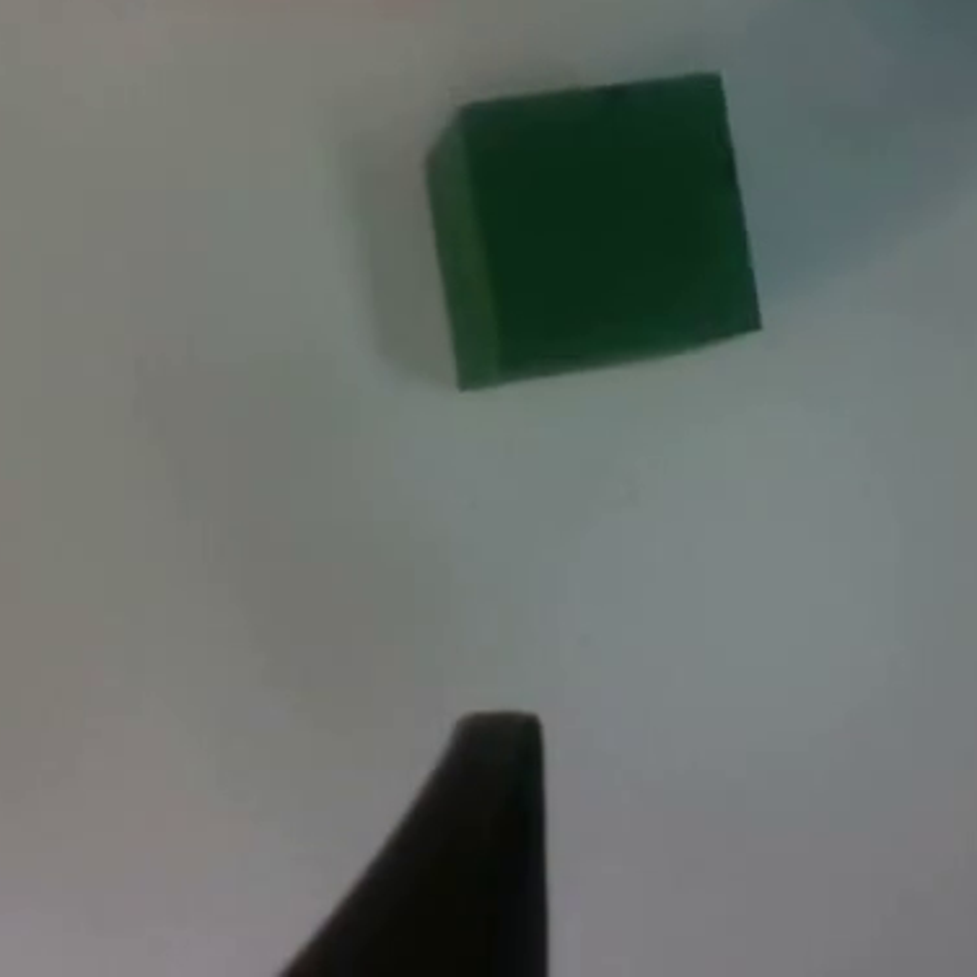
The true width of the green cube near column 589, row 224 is 0.06 metres.
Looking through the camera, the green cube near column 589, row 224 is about 0.28 metres away.
